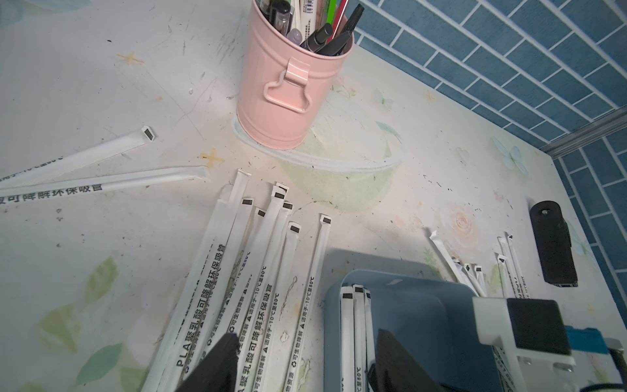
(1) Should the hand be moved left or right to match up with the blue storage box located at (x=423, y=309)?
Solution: Right!
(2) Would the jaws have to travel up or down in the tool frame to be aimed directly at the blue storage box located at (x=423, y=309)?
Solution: The gripper should go down.
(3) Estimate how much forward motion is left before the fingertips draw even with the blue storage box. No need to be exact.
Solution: Around 12 centimeters to go.
